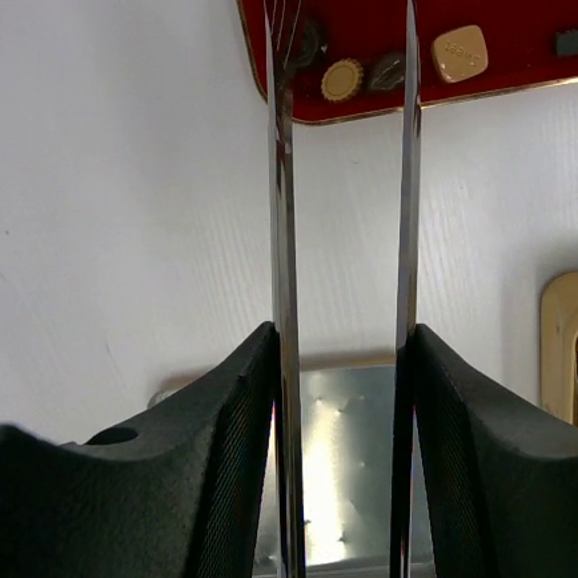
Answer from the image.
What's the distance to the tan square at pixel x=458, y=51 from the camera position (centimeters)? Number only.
25.7
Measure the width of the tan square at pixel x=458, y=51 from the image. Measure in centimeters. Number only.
2.6
